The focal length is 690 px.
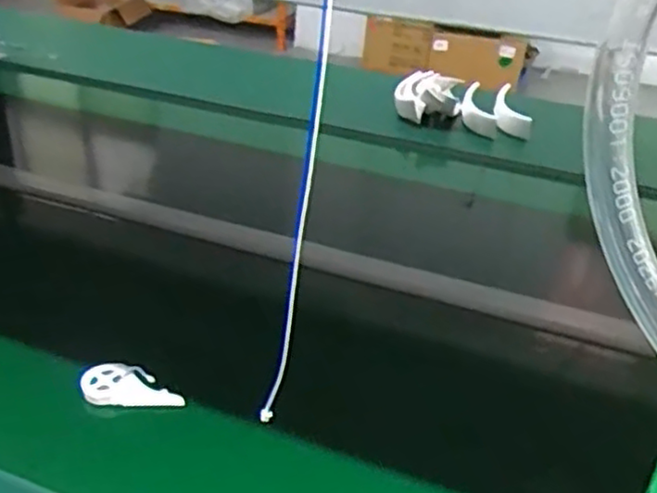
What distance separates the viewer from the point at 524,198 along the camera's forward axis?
1.227 meters

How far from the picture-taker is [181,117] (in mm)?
1375

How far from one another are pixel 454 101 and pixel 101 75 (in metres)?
0.827

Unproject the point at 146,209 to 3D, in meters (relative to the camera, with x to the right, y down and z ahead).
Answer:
(-0.253, -0.052, 0.955)

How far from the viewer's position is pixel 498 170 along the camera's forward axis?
1.217m

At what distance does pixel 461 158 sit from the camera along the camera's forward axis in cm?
123.4

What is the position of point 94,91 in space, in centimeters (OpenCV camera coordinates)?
(-52.0, -34.5, 150.4)

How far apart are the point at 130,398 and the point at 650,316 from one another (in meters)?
0.576

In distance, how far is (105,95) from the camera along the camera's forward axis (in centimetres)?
150.3

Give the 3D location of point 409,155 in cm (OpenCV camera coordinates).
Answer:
(15.2, -17.3, 130.2)

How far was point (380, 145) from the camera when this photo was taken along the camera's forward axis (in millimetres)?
1309

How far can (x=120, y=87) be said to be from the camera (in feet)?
4.843

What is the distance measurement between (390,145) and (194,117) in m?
0.394

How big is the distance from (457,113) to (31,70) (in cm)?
96.7

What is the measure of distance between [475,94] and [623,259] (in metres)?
1.228

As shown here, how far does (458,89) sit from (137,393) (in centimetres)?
95.0

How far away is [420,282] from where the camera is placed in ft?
2.756

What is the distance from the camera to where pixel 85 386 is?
2.100ft

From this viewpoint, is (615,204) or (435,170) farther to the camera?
(435,170)
